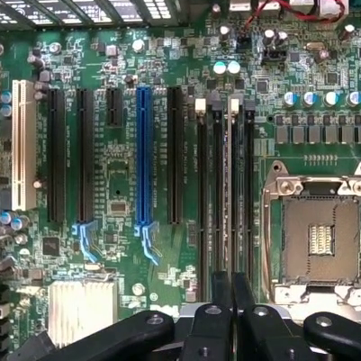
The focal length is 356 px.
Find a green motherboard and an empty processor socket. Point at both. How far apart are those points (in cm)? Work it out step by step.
Green motherboard: pixel (120, 173), depth ≈ 24.3 cm
Empty processor socket: pixel (324, 234), depth ≈ 23.2 cm
Difference in the image plane ≈ 14.2 cm
Depth difference = 24.3 − 23.2 = 1.1 cm
Straight-line distance = √(difference in the image plane² + depth difference²) = √(14.2² + 1.1²) = 14.2 cm
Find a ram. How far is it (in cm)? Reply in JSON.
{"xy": [228, 199], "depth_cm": 23.3}
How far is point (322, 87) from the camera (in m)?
0.234
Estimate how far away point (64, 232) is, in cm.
24.5
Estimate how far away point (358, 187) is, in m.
0.226
